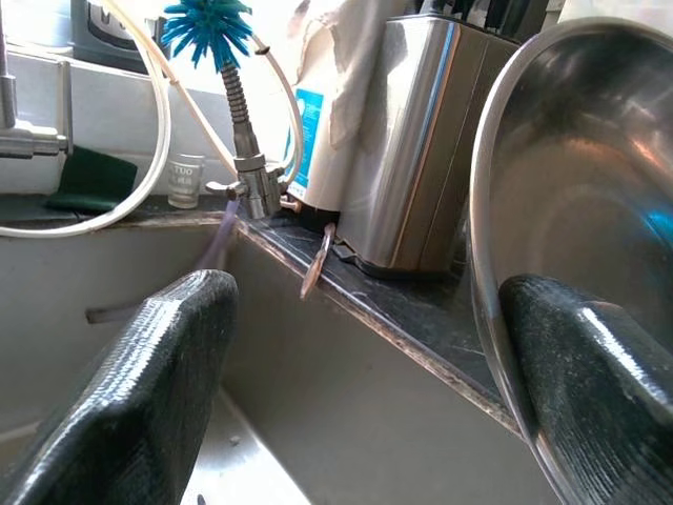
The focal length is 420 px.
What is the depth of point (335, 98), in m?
0.423
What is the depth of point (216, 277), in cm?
9.3
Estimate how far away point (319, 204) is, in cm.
48.3
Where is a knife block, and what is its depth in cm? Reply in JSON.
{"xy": [411, 148], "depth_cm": 38.3}
